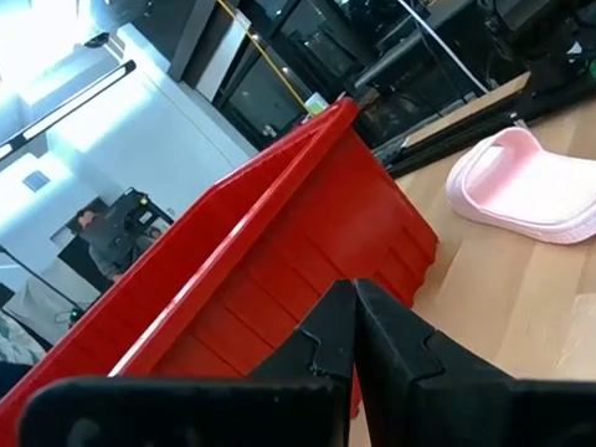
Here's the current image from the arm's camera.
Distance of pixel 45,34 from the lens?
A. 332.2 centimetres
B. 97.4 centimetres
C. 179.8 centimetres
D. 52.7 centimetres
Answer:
A
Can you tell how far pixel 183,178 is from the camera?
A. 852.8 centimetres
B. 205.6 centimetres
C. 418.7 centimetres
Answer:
C
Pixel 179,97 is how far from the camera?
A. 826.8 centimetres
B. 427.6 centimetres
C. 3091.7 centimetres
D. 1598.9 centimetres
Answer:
B
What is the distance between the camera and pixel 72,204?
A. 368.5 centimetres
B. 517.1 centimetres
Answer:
A
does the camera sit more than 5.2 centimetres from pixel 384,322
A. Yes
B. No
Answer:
A
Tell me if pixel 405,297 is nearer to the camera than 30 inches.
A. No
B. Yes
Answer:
B
